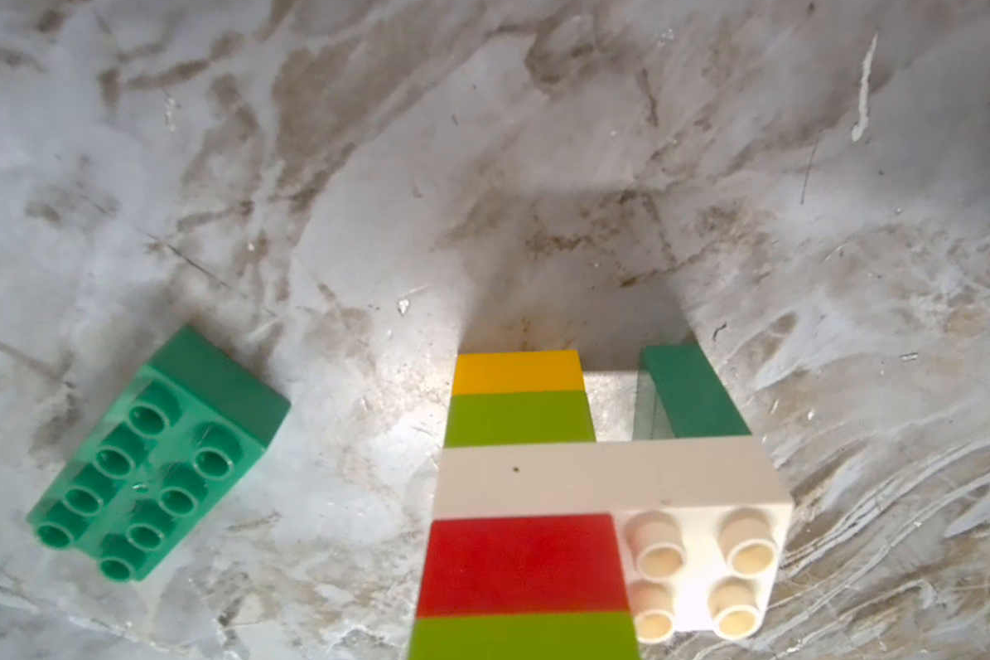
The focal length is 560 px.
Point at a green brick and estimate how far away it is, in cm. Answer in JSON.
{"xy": [178, 439], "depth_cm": 13.3}
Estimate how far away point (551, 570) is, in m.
0.093
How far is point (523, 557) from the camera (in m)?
0.095
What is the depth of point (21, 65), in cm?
11.0
